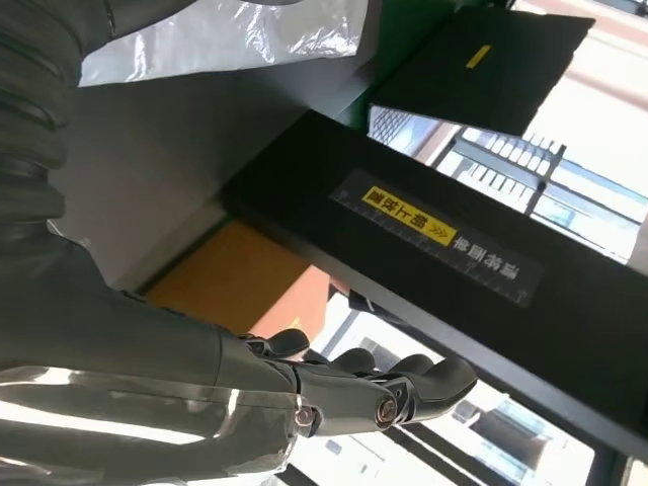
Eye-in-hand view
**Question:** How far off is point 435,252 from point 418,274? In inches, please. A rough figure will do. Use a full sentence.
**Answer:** Going straight from point 418,274 to point 435,252 covers 1 inch.

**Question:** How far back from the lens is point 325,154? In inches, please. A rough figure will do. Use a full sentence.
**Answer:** In this image, the depth of point 325,154 is roughly 19 inches.

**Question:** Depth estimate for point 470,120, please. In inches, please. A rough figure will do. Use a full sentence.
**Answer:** Along the camera's viewing axis, point 470,120 is 26 inches out.

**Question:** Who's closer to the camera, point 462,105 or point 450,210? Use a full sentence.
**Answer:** Between point 450,210 and point 462,105, the nearer to the camera turns out to be point 450,210.

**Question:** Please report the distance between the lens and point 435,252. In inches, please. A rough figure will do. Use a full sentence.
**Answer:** Point 435,252 lies at roughly 16 inches from the camera.

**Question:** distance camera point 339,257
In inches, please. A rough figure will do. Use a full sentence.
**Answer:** The distance from the camera to point 339,257 is 16 inches.

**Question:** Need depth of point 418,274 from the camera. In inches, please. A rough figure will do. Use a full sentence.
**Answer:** In camera coordinates, point 418,274 has a depth of 15 inches.

